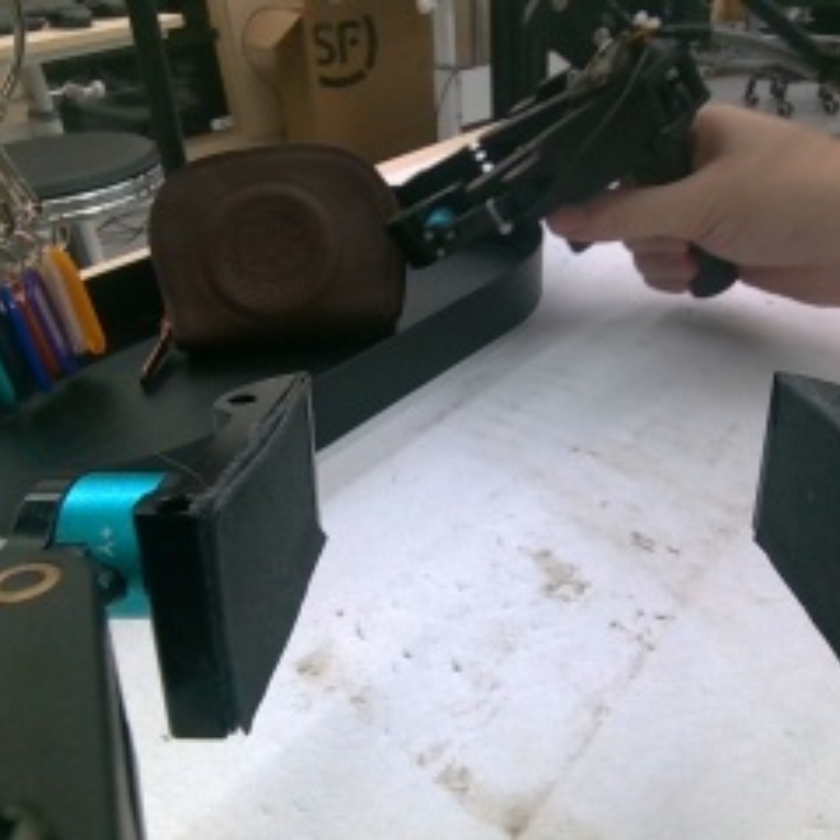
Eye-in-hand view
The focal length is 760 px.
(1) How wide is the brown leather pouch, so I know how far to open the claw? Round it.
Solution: It's about 10cm across.
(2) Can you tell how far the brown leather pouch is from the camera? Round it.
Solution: About 32cm.
